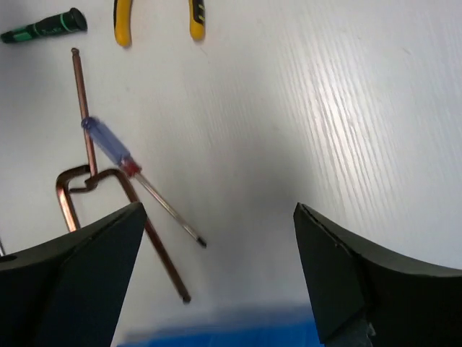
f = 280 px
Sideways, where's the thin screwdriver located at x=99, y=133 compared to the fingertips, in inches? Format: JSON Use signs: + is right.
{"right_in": -4.9}
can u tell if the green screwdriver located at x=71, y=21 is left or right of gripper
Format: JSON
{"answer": "left"}
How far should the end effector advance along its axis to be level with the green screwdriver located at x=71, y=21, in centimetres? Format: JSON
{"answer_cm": 19.3}
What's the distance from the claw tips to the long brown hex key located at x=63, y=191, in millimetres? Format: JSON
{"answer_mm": 231}
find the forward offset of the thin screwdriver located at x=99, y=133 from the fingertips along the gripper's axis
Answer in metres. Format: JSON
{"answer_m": 0.126}
